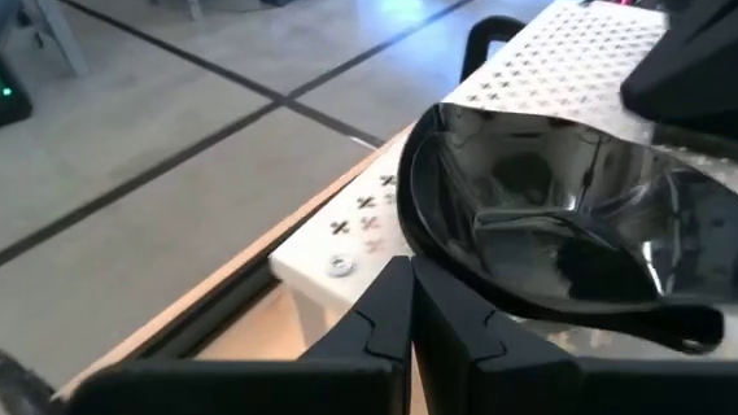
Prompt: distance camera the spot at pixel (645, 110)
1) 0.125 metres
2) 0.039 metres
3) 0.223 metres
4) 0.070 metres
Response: 1)

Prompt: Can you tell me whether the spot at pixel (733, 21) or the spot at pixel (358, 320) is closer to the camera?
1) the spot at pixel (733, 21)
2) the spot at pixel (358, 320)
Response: 2)

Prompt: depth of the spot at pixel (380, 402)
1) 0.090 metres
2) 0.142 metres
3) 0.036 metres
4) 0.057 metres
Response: 3)

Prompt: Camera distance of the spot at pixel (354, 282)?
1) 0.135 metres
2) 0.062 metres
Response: 1)

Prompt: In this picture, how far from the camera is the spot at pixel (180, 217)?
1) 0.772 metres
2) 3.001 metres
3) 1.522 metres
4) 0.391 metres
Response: 3)

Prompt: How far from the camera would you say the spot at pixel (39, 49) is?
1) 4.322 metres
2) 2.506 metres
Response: 2)

